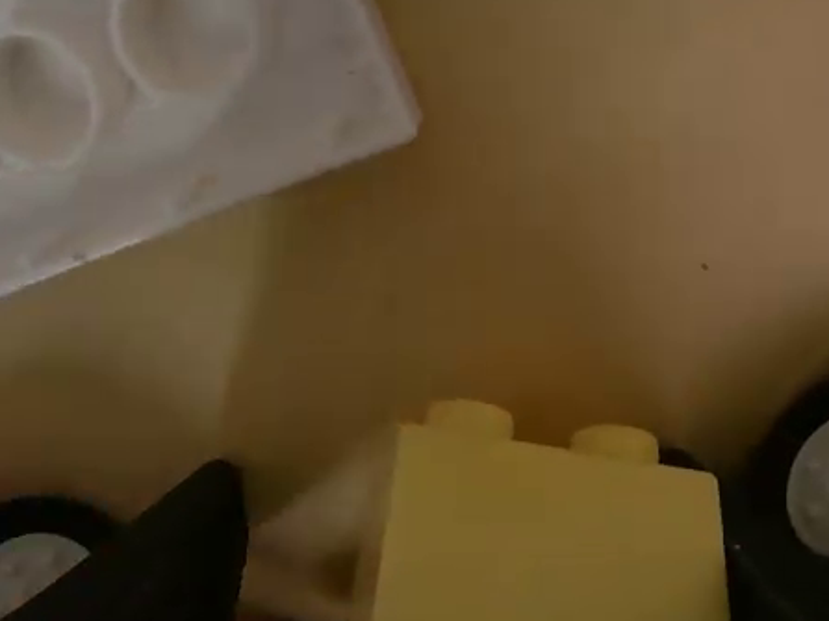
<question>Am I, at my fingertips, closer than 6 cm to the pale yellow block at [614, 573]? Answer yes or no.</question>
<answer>Yes</answer>
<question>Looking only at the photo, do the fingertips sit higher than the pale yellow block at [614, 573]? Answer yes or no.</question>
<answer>Yes</answer>
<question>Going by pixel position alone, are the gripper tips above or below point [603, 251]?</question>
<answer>Below</answer>
